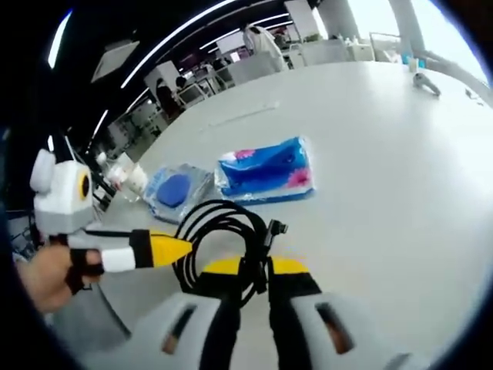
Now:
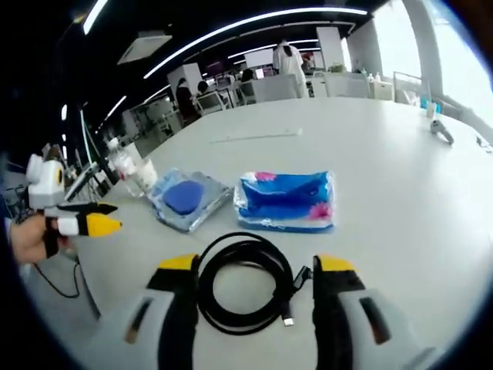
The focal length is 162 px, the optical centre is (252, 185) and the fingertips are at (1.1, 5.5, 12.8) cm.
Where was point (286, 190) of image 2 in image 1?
[261, 162]
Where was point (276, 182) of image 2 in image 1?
[254, 157]
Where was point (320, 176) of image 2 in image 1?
[293, 141]
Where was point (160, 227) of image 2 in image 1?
[158, 223]
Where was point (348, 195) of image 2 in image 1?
[327, 156]
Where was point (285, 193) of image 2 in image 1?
[260, 165]
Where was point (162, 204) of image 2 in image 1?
[156, 202]
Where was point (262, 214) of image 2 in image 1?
[243, 190]
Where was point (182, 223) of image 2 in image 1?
[174, 215]
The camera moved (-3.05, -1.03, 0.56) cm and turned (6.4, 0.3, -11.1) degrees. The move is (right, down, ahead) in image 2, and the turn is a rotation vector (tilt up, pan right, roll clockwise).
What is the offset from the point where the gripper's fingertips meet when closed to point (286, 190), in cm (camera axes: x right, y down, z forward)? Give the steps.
Same point in image 1: (261, 162)
Lens distortion: small
Corrected for the turn = (261, 162) rotated by (-6.4, -0.3, 11.1) degrees = (263, 182)
Disparity in x = 263 - 286 = -23 px
Pixels from centre = 263 - 252 = 11 px
Depth = (focal length * move right - pixels from centre * move ahead) / disparity = (162 * (-3.05) - 11 * 0.56) / (-23) = (-494.1 - 6.16) / (-23) = -500.26 / (-23) = 21.8 cm
Right of the camera = (x - centre x) * depth / focal length = (286 - 252) * 21.8 / 162 = 4.6 cm
Down from the camera = (y - centre y) * depth / focal length = (190 - 185) * 21.8 / 162 = 0.7 cm
From the fingertips = (right, down, depth) - fingertips = (4.6, 0.7, 21.8) - (1.1, 5.5, 12.8) = (3.5, -4.8, 9.0) cm
Is that point where the fingertips would close? no
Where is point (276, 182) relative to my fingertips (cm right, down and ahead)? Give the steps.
Same point in image 1: (254, 157)
Lens distortion: small
Corrected for the turn = (254, 157) rotated by (-6.4, -0.3, 11.1) degrees = (257, 176)
Disparity in x = 257 - 276 = -19 px
Pixels from centre = 257 - 252 = 5 px
Depth = (focal length * move right - pixels from centre * move ahead) / disparity = (162 * (-3.05) - 5 * 0.56) / (-19) = (-494.1 - 2.8) / (-19) = -496.9 / (-19) = 26.2 cm
Right of the camera = (x - centre x) * depth / focal length = (276 - 252) * 26.2 / 162 = 3.9 cm
Down from the camera = (y - centre y) * depth / focal length = (182 - 185) * 26.2 / 162 = -0.5 cm
From the fingertips = (right, down, depth) - fingertips = (3.9, -0.5, 26.2) - (1.1, 5.5, 12.8) = (2.8, -6.0, 13.4) cm
Is that point where the fingertips would close? no
